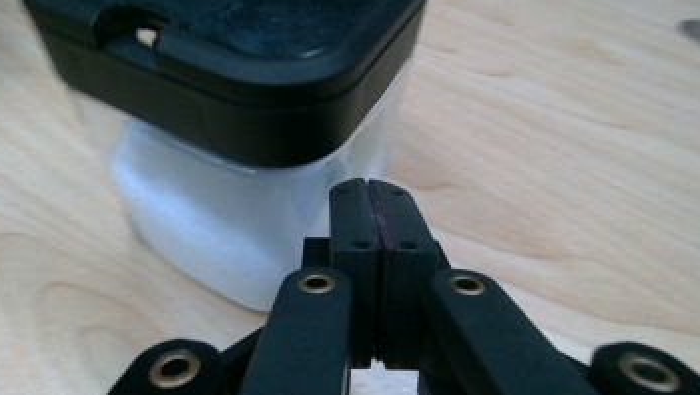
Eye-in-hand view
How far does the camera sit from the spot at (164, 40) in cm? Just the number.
7.2
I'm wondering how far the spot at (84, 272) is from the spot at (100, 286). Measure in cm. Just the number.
0.8
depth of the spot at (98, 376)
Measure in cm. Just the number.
11.4
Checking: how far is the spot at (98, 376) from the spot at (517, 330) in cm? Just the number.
11.0
